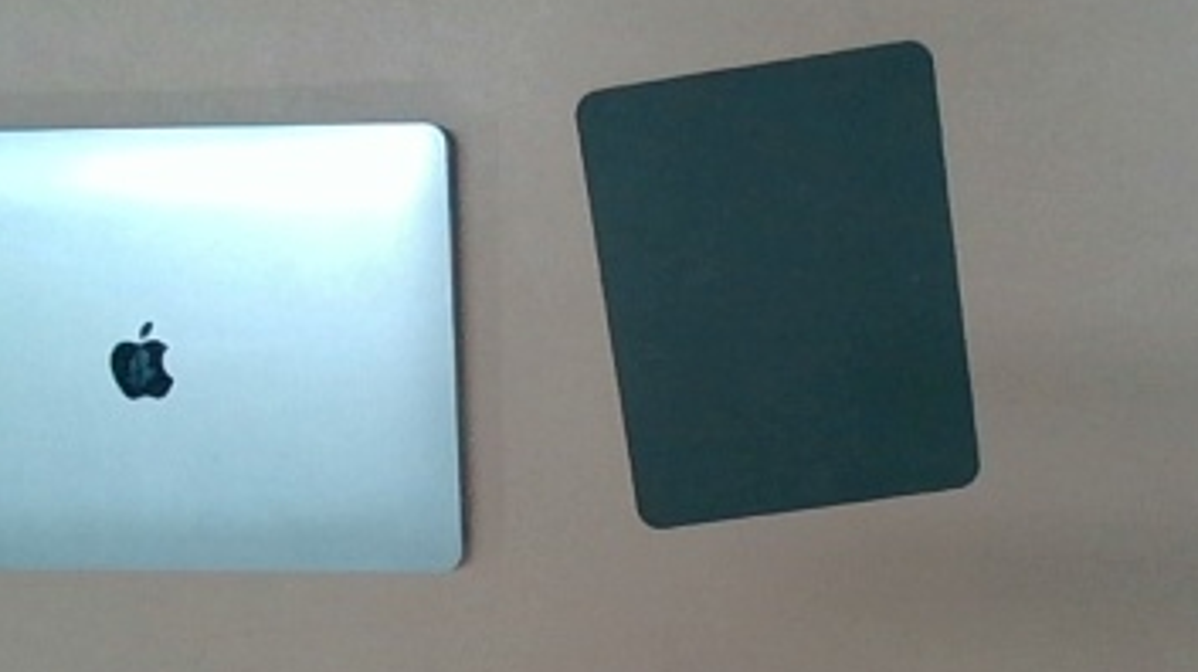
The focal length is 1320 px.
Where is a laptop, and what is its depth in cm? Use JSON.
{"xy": [130, 344], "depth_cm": 62.1}
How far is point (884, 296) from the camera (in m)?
0.609
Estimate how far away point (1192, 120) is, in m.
0.593
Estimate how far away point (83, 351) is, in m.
0.623
